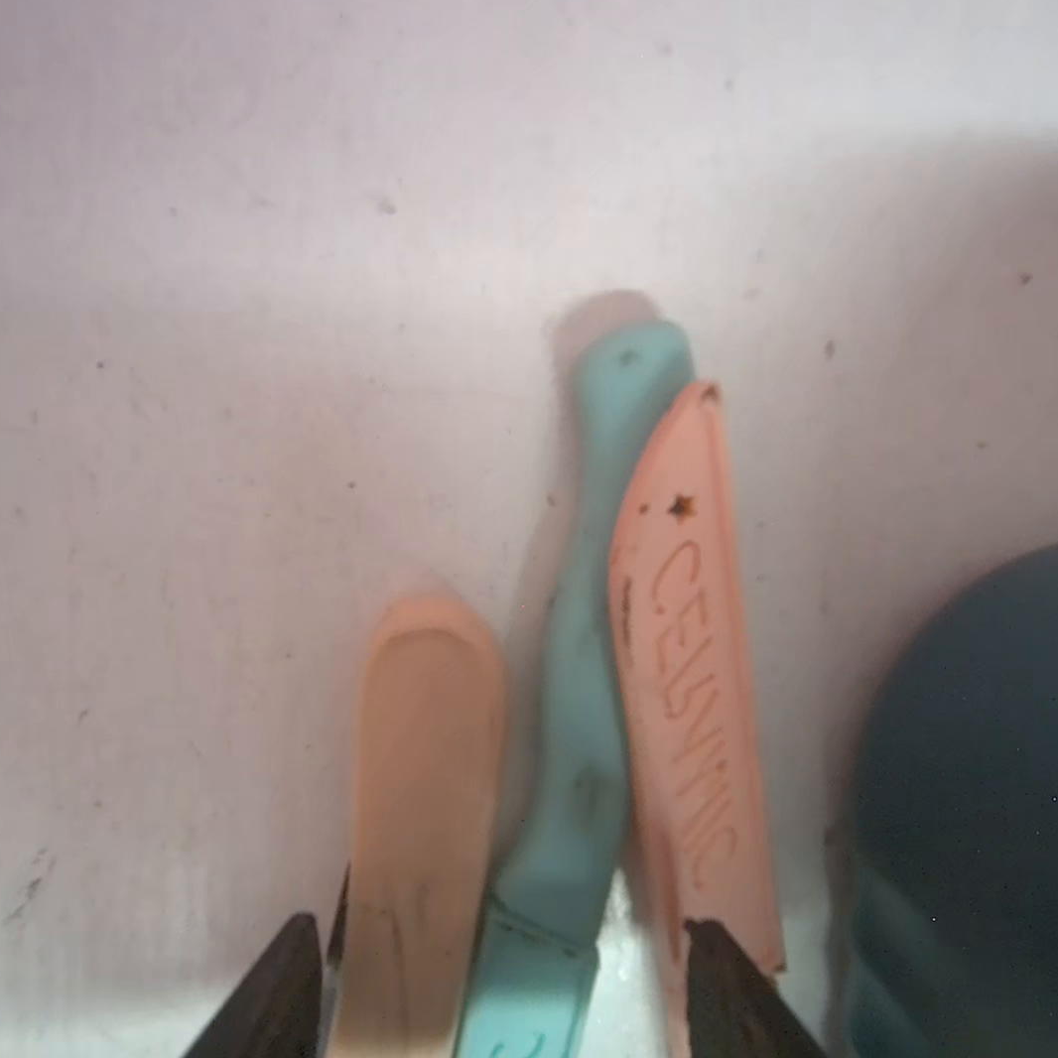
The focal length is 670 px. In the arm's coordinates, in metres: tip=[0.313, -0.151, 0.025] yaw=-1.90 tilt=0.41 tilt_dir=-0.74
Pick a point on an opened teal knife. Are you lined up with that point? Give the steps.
Opened teal knife: at (582, 717)
Where the gripper would land: (488, 930)
Offset right in the picture ≈ 0.014 m
Offset up in the picture ≈ 0.031 m
Picture right, in the arm's axes = (cos(yaw), sin(yaw)) = (cos(-1.90), sin(-1.90)) = (-0.323, -0.946)
Picture up, in the arm's axes = (-sin(yaw), cos(yaw)) = (0.946, -0.323)
Move = offset right × picture right + offset up × picture up = 0.014 × (-0.323, -0.946) + 0.031 × (0.946, -0.323) = (0.025, -0.023) m
Goal = tip + move = (0.313, -0.151) + (0.025, -0.023) = (0.338, -0.174) m
Length of the move = √(0.025² + (-0.023)²) = 0.034 m
Lined up (within 0.02 m)? 0.034 ≥ 0.02, so no
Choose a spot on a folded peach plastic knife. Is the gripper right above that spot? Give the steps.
Folded peach plastic knife: at (427, 779)
Where the gripper would land: (488, 930)
Offset right in the picture ≈ -0.009 m
Offset up in the picture ≈ 0.023 m
Picture right, in the arm's axes = (cos(yaw), sin(yaw)) = (cos(-1.90), sin(-1.90)) = (-0.323, -0.946)
Picture up, in the arm's axes = (-sin(yaw), cos(yaw)) = (0.946, -0.323)
Move = offset right × picture right + offset up × picture up = -0.009 × (-0.323, -0.946) + 0.023 × (0.946, -0.323) = (0.025, 0.001) m
Goal = tip + move = (0.313, -0.151) + (0.025, 0.001) = (0.338, -0.150) m
Length of the move = √(0.025² + 0.001²) = 0.025 m
Lined up (within 0.02 m)? 0.025 ≥ 0.02, so no
